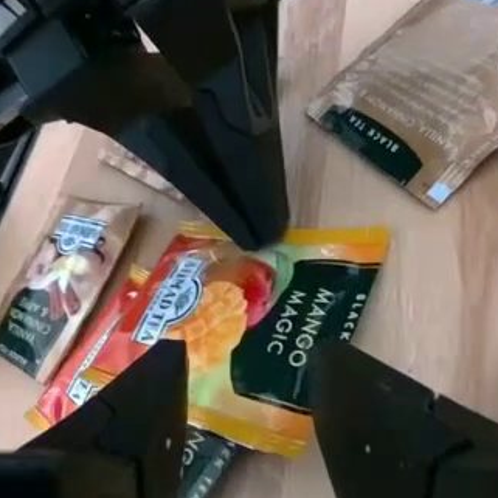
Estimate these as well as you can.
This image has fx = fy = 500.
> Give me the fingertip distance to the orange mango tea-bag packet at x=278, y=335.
around 0.008 metres
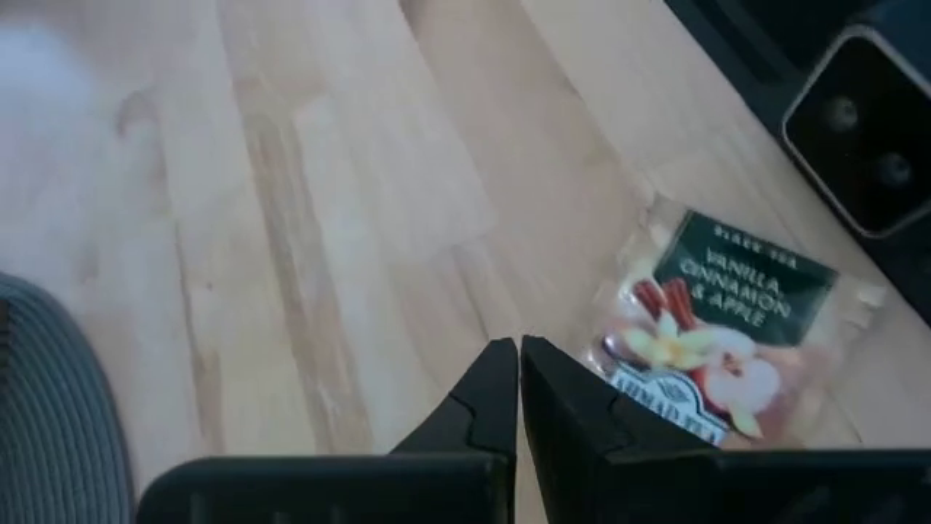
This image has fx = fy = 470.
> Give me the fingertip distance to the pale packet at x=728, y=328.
around 0.066 metres
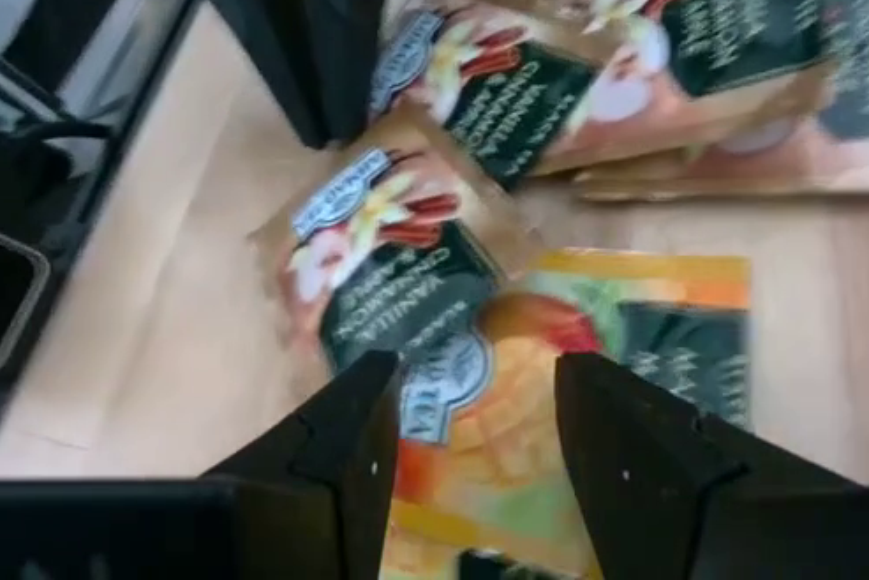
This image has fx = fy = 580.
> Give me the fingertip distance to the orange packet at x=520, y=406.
around 0.012 metres
